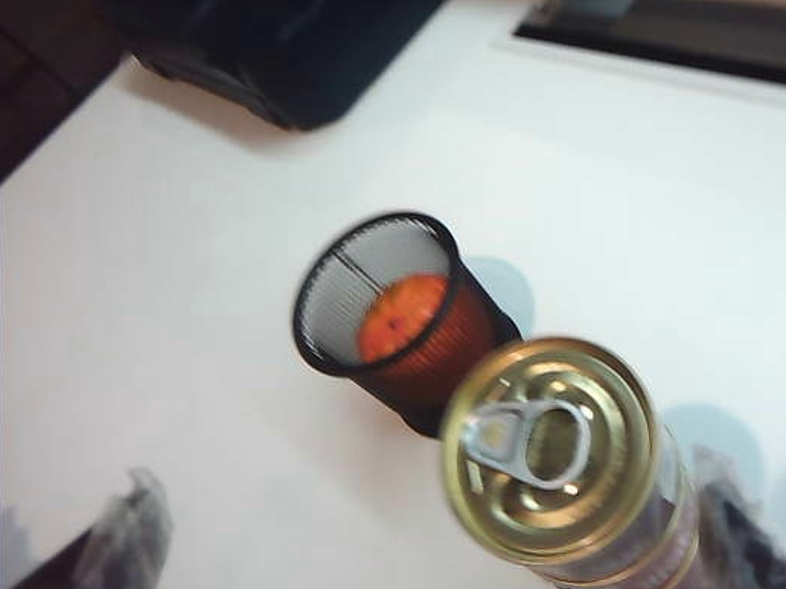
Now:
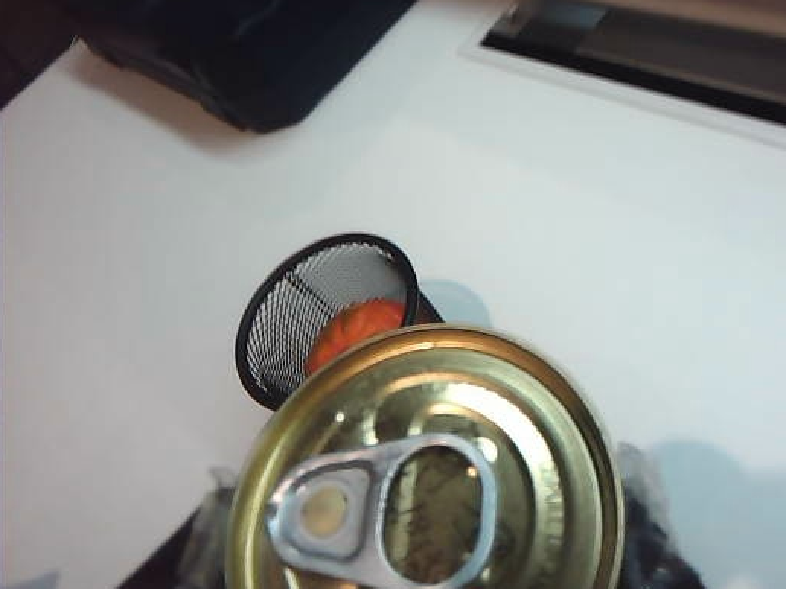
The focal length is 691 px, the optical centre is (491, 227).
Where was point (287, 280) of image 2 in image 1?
[336, 258]
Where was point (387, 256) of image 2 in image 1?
[431, 231]
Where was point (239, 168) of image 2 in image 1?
[286, 166]
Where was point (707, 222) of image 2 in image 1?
[739, 192]
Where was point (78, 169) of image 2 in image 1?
[135, 176]
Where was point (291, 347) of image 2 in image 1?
[341, 319]
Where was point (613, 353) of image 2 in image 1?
[650, 320]
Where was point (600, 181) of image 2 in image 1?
[632, 159]
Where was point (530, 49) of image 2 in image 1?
[560, 38]
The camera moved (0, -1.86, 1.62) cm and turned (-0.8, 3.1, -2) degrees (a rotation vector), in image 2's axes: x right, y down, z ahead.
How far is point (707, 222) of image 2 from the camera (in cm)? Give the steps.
In image 1: (739, 192)
Lens distortion: small
Corrected for the turn = (739, 192) rotated by (0.8, -3.1, 2) degrees = (699, 191)
Disparity in y = 191 - 222 = -31 px
Pixels from centre = 191 - 227 = -36 px
Depth = (focal length * move down - pixels from centre * move ahead) / disparity = (691 * (-1.86) - (-36) * 1.62) / (-31) = (-1285.26 - (-58.32)) / (-31) = -1226.94 / (-31) = 39.6 cm
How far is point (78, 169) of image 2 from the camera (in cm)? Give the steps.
In image 1: (135, 176)
Lens distortion: small
Corrected for the turn = (135, 176) rotated by (0.8, -3.1, 2) degrees = (88, 151)
Disparity in y = 151 - 169 = -18 px
Pixels from centre = 151 - 227 = -76 px
Depth = (focal length * move down - pixels from centre * move ahead) / disparity = (691 * (-1.86) - (-76) * 1.62) / (-18) = (-1285.26 - (-123.12)) / (-18) = -1162.14 / (-18) = 64.6 cm
